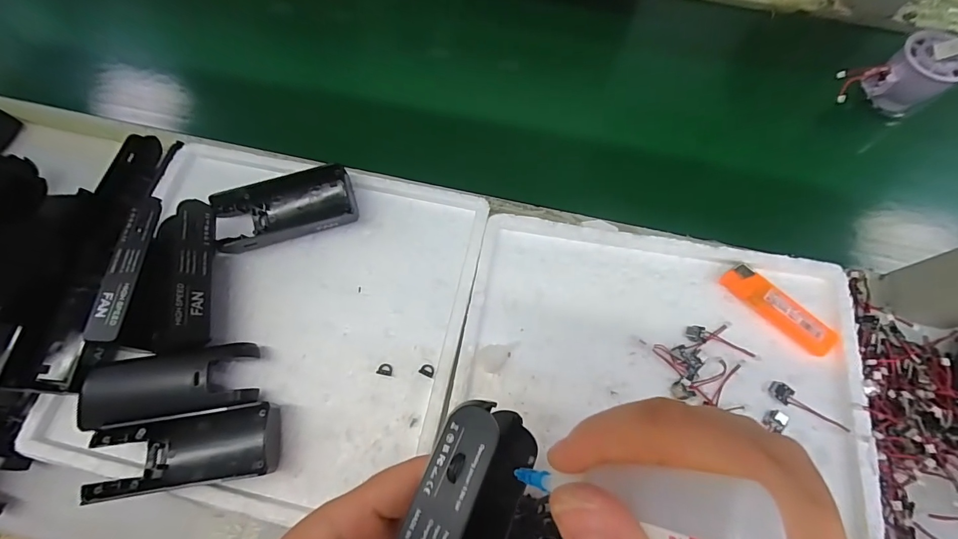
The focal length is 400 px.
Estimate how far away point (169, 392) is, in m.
0.254
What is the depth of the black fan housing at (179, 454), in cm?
25.8
